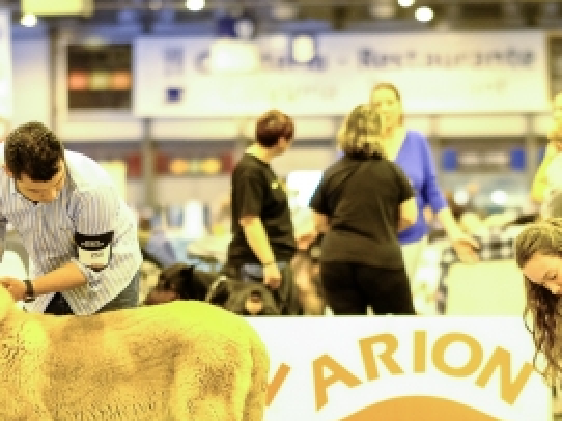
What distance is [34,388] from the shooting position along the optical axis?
5.44 metres

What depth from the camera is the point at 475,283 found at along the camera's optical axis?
1081 cm

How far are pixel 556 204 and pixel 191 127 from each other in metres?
25.9

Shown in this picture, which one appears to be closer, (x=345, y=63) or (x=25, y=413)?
(x=25, y=413)

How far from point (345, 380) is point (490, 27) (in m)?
26.4

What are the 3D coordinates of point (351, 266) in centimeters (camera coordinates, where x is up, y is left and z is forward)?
(-26, -33, 795)

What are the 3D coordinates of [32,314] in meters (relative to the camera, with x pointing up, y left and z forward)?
(-0.35, 0.83, 5.64)

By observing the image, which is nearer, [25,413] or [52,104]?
[25,413]

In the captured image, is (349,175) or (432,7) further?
(432,7)

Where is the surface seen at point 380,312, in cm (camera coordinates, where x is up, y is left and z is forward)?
(-49, -48, 811)

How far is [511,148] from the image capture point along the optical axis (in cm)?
3236

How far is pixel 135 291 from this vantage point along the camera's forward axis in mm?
6085

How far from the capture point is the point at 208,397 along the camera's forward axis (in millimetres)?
5388

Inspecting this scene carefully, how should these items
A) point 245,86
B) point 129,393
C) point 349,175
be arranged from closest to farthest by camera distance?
point 129,393
point 349,175
point 245,86

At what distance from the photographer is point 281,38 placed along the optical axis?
102 ft

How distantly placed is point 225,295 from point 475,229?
4.09 metres

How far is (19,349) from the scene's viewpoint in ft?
18.0

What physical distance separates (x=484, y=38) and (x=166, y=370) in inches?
1040

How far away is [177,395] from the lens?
5420 mm

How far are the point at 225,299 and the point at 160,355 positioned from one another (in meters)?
3.09

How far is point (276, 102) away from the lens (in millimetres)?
31199

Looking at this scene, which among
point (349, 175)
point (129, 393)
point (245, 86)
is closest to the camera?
point (129, 393)

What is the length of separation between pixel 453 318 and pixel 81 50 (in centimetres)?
2616
